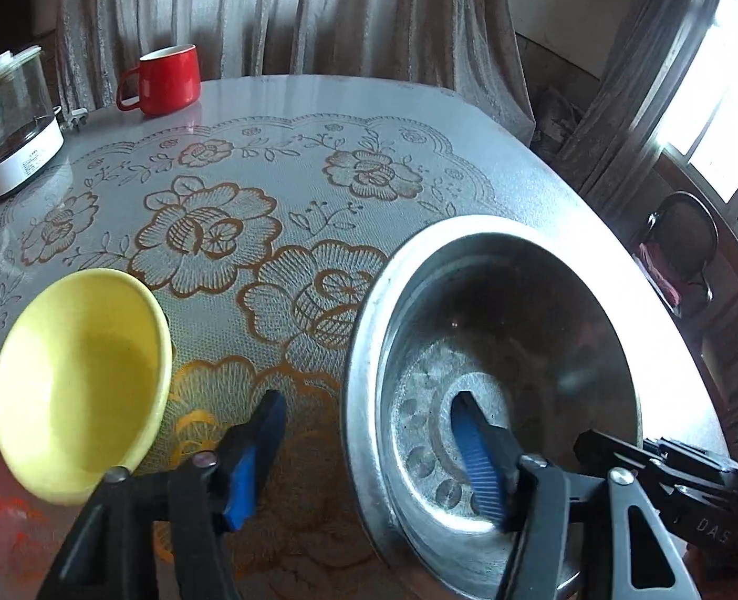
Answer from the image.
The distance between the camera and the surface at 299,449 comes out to 14 centimeters.
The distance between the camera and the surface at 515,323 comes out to 17 centimeters.
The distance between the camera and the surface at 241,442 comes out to 8 centimeters.
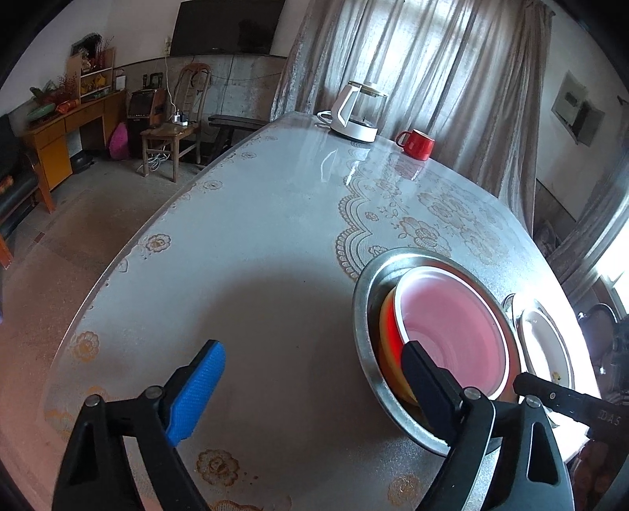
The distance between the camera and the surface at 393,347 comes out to 13 centimeters.
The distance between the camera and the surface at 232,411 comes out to 13 centimeters.
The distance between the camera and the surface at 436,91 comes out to 124 centimeters.
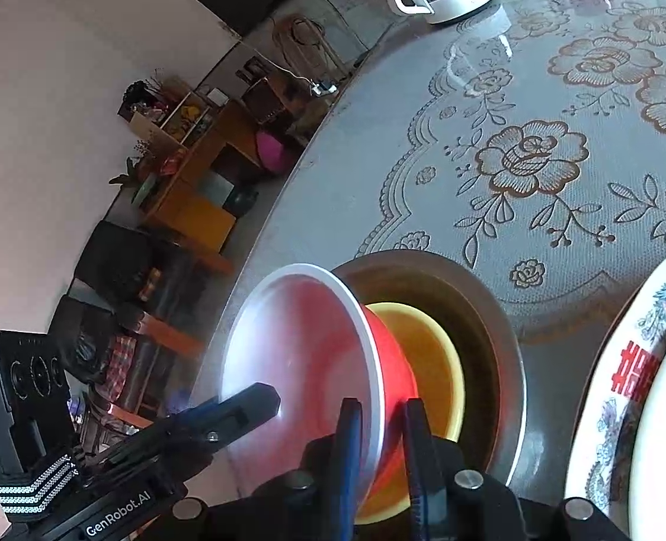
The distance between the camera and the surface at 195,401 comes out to 39 centimeters.
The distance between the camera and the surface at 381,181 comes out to 35 centimeters.
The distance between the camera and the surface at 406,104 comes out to 41 centimeters.
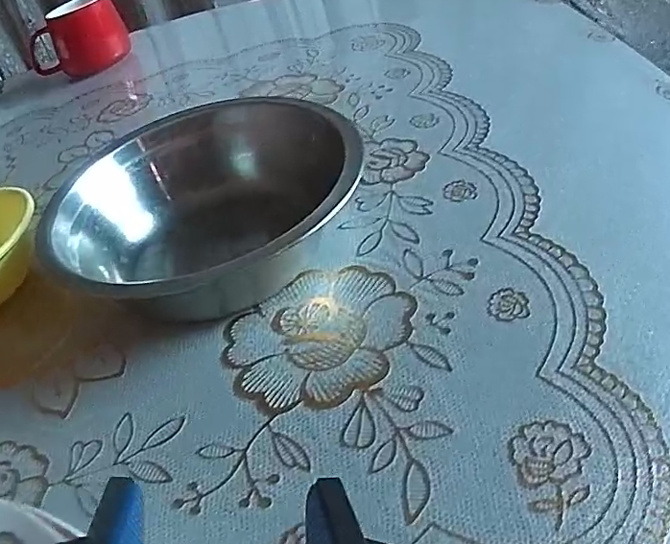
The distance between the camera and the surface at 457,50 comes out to 50 centimeters.
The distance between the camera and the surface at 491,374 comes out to 24 centimeters.
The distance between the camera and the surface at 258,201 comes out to 34 centimeters.
